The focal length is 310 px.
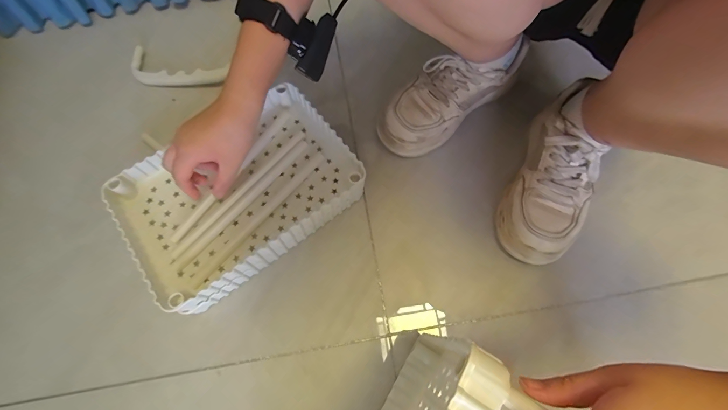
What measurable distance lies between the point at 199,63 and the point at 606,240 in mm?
699

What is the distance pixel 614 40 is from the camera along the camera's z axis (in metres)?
0.420

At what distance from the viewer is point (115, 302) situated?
410 millimetres

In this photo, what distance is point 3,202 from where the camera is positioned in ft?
1.490

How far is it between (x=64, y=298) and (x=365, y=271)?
1.300ft

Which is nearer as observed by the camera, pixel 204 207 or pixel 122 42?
pixel 204 207

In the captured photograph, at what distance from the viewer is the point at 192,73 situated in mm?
511

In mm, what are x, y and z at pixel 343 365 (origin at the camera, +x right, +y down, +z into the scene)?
(-25, 197, 388)

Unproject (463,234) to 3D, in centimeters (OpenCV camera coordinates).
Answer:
(14.2, 4.2, 44.7)

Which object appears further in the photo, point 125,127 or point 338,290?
point 125,127

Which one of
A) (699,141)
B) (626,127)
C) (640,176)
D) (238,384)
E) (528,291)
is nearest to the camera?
(699,141)

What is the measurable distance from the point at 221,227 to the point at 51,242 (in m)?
0.257

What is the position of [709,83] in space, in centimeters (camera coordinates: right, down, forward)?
(17.7, -6.2, 16.0)

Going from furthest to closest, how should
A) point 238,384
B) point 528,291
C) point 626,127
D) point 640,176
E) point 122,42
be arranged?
point 122,42 > point 640,176 > point 528,291 > point 238,384 > point 626,127

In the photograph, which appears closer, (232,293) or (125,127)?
(232,293)

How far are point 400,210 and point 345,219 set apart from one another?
0.080 meters

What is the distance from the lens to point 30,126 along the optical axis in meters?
0.516

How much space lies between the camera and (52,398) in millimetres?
367

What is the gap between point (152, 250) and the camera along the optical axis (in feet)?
1.291

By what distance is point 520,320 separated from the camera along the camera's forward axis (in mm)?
406

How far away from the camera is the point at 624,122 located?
0.265m

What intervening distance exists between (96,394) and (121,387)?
2.7cm
